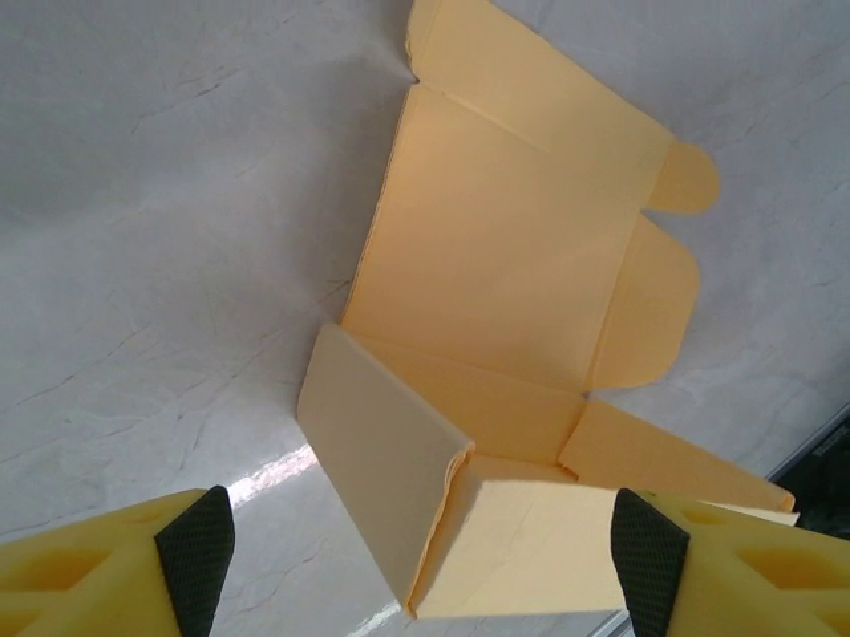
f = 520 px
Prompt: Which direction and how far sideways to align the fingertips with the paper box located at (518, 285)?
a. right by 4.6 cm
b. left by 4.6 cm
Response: a

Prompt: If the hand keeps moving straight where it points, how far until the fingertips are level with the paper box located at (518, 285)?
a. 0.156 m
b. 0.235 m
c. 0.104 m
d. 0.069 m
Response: a

